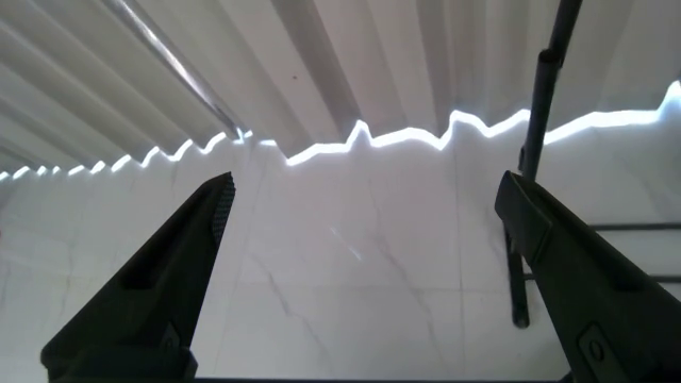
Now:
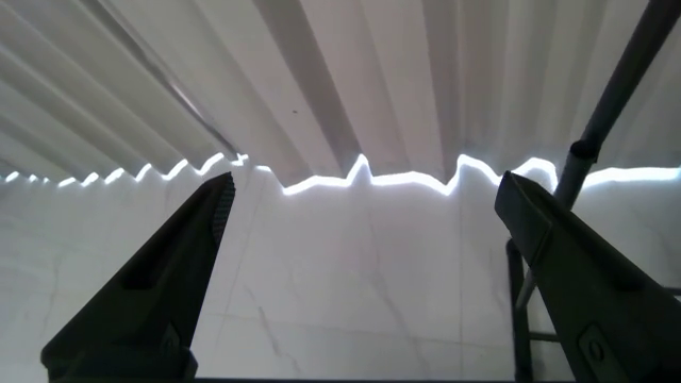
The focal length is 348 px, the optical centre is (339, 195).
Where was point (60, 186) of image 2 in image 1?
[69, 174]
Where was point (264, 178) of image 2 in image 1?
[267, 152]
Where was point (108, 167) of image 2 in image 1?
[114, 155]
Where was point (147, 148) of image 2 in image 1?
[153, 129]
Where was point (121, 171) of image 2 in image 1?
[128, 158]
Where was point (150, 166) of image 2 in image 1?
[157, 148]
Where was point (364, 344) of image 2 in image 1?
[370, 298]
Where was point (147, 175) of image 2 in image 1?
[153, 158]
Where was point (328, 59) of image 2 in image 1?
[322, 24]
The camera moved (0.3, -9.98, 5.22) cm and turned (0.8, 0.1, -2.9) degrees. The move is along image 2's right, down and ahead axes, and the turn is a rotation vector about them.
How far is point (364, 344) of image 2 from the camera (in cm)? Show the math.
Same point in image 1: (370, 298)
Lens distortion: small
With the camera's turn undone = (370, 298) rotated by (-0.8, -0.1, 2.9) degrees = (364, 305)
Disparity in y = 305 - 344 = -39 px
Pixels from centre = 305 - 195 = 110 px
Depth = (focal length × move down - pixels from centre × move ahead) / disparity = (348 × (-9.98) - 110 × 5.22) / (-39) = (-3473.04 - 574.2) / (-39) = -4047.24 / (-39) = 103.8 cm
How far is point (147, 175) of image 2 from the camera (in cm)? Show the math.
Same point in image 1: (153, 158)
Lens distortion: small
With the camera's turn undone = (153, 158) rotated by (-0.8, -0.1, 2.9) degrees = (154, 154)
Disparity in y = 154 - 175 = -21 px
Pixels from centre = 154 - 195 = -41 px
Depth = (focal length × move down - pixels from centre × move ahead) / disparity = (348 × (-9.98) - (-41) × 5.22) / (-21) = (-3473.04 - (-214.02)) / (-21) = -3259.02 / (-21) = 155.2 cm
